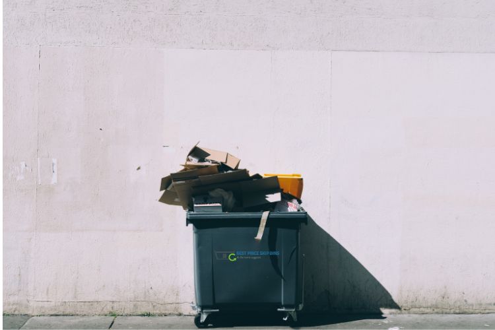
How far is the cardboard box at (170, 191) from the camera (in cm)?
571.9
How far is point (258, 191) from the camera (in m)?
5.484
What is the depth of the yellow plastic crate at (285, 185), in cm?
564.6
